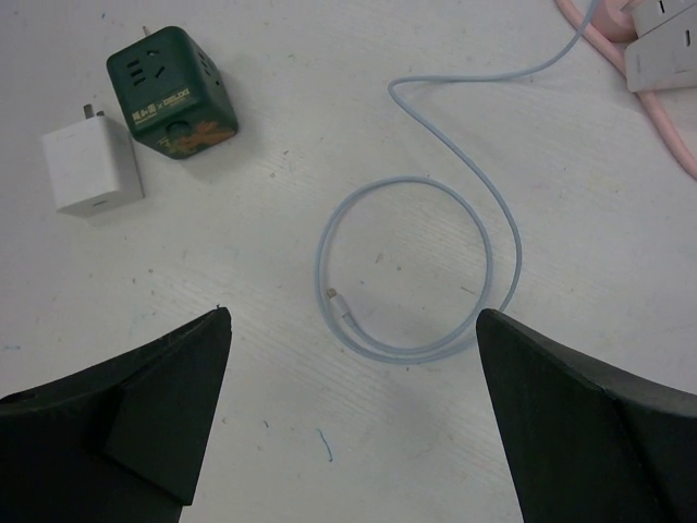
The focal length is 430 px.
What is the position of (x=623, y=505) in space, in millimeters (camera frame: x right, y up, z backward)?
(44, -39, -70)

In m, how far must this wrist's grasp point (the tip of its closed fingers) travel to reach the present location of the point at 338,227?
0.158

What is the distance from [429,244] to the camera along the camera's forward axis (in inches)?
11.45

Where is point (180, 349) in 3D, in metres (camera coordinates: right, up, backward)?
(-0.044, -0.020, -0.106)

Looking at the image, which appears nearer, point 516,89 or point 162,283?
point 516,89

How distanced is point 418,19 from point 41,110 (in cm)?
30.0

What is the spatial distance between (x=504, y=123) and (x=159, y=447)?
27.6 cm

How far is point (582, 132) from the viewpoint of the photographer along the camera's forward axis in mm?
280

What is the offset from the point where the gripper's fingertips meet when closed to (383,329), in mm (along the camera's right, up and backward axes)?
(20, -24, -144)

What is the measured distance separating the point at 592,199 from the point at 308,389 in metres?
0.229

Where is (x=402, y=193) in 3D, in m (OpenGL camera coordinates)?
(0.031, 0.051, -0.295)

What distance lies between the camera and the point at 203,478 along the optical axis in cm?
30.8

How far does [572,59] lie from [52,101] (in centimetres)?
38.8

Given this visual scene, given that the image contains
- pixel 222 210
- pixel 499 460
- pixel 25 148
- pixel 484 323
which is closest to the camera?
pixel 484 323

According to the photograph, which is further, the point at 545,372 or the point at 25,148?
the point at 25,148

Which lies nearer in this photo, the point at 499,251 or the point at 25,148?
the point at 499,251

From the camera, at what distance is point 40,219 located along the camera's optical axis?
0.333 metres

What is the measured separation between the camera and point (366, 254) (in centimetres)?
29.6

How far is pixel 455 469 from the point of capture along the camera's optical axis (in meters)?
0.284

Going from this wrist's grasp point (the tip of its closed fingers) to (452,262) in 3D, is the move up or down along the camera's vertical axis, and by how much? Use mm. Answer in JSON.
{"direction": "up", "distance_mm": 22}

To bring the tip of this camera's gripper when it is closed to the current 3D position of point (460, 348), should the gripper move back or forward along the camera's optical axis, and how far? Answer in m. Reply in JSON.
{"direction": "forward", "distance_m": 0.136}

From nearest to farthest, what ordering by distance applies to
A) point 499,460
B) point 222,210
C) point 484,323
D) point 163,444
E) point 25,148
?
1. point 163,444
2. point 484,323
3. point 499,460
4. point 222,210
5. point 25,148

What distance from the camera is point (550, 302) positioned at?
0.279 m

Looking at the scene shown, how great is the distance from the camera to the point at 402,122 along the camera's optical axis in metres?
0.296

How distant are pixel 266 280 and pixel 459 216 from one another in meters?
0.141

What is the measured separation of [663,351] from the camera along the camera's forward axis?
0.881 ft

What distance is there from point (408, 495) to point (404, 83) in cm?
28.2
